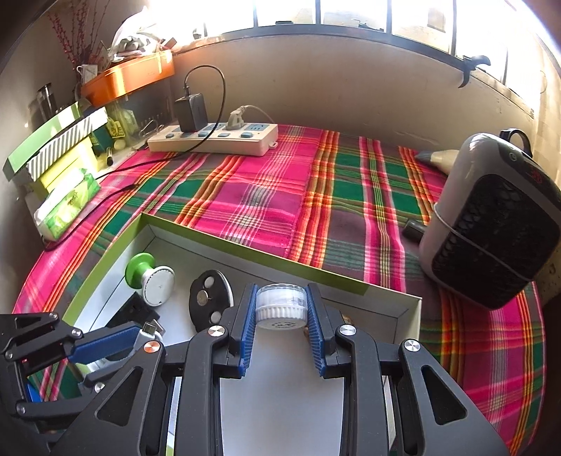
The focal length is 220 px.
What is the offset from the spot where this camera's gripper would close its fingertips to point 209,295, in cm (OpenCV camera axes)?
(-4.7, 0.3, 0.3)

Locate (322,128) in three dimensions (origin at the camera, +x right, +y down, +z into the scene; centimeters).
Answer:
(9.4, -23.1, 42.1)

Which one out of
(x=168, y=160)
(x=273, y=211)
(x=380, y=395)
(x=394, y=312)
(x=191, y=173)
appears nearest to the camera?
(x=380, y=395)

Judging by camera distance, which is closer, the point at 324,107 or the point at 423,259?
the point at 423,259

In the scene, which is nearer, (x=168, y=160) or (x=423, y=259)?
(x=423, y=259)

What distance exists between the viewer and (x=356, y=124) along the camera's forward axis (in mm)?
390

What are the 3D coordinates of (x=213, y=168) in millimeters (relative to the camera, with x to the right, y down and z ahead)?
(-91, -91, 278)

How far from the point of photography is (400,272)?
0.540ft

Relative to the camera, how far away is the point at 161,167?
30.8cm

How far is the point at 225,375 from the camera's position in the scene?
0.066 meters

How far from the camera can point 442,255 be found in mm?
128

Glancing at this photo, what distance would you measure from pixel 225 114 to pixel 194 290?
0.469 meters

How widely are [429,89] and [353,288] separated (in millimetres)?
421

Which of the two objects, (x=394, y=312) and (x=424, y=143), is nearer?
(x=394, y=312)

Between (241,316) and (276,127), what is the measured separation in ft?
1.021

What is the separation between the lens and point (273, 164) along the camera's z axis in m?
0.282

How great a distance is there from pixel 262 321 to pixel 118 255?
15.3cm

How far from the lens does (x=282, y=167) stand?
10.92 inches

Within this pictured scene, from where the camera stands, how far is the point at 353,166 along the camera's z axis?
279 millimetres

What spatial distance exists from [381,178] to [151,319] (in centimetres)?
29.9

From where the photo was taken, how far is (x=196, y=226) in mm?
208

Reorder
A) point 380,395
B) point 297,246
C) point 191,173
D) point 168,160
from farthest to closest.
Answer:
point 168,160, point 191,173, point 297,246, point 380,395

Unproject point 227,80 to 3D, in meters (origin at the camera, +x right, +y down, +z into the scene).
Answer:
(-0.121, -0.363, 0.402)

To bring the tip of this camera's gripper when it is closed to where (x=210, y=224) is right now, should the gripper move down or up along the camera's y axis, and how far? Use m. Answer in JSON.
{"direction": "up", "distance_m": 0.047}

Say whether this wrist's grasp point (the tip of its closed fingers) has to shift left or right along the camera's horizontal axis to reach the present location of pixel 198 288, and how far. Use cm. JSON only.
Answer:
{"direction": "left", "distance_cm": 5.8}

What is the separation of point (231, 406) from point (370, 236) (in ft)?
0.589

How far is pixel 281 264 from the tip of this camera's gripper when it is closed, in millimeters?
21
